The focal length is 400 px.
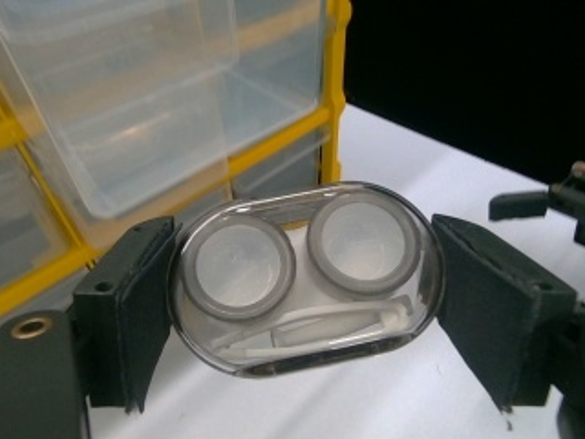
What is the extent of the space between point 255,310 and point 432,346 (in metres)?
0.291

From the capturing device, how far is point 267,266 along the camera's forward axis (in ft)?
0.263

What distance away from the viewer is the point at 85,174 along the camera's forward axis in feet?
0.717

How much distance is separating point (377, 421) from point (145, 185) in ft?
0.763

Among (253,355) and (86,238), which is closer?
(253,355)

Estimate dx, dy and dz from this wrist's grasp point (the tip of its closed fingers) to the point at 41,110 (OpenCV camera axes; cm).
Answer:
(-11.8, -5.8, 6.2)

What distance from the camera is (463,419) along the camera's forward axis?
0.949ft

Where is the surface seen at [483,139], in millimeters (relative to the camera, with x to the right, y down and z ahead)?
(602, -252, 1305)

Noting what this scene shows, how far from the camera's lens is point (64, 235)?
238 mm

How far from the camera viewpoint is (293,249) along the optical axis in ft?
0.268

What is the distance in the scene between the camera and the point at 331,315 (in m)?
0.080

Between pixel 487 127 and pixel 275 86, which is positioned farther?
pixel 487 127

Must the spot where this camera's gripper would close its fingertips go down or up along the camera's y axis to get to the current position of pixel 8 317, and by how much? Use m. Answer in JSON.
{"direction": "down", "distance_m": 0.053}

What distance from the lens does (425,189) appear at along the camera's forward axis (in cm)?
46.3

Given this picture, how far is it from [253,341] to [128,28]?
0.184 metres

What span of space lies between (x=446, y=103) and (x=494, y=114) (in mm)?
147

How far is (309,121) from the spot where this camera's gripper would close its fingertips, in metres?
0.260

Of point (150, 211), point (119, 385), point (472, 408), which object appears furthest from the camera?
point (472, 408)

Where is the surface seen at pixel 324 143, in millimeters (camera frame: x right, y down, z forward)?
(30, -74, 394)

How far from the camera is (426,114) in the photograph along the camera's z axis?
1.381 m

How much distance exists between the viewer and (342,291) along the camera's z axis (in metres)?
0.080

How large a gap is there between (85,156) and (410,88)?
52.17 inches

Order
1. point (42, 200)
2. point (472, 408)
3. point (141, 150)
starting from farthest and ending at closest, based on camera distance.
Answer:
point (472, 408), point (141, 150), point (42, 200)

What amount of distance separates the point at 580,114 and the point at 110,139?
4.071ft

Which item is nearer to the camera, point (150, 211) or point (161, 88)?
point (161, 88)

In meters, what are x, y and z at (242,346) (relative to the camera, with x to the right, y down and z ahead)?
(-0.010, 0.024, 0.075)

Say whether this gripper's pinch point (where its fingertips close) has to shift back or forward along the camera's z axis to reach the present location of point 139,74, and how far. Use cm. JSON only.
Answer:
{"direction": "forward", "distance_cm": 9.8}
